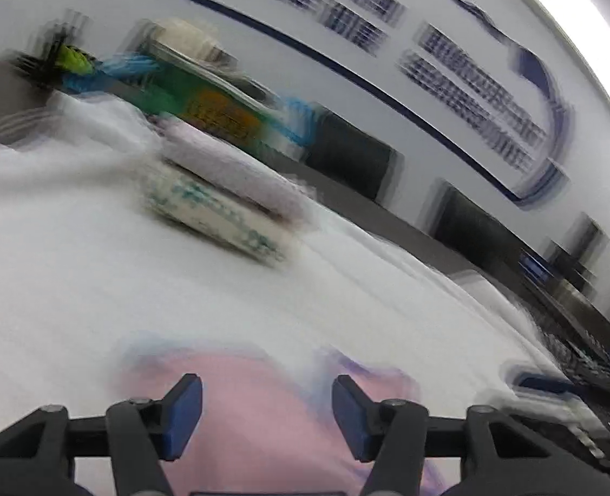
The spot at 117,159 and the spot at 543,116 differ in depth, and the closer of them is the spot at 117,159.
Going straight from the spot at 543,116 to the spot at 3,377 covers 3.6 metres.
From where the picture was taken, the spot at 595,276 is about 3.6 metres away.
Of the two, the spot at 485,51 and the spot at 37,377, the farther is the spot at 485,51.
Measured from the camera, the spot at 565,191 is 3.2 metres away.
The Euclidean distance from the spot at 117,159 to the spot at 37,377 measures 0.3 metres.
